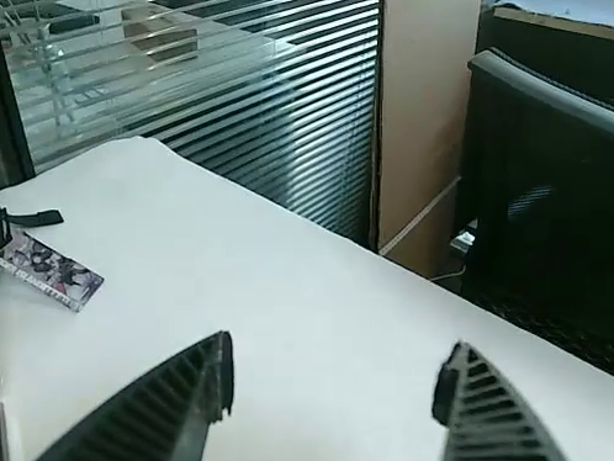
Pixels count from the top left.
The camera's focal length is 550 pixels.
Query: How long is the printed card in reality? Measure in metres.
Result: Estimated 0.094 m.
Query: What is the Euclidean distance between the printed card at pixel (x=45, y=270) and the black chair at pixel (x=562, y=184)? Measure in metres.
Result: About 0.505 m apart.
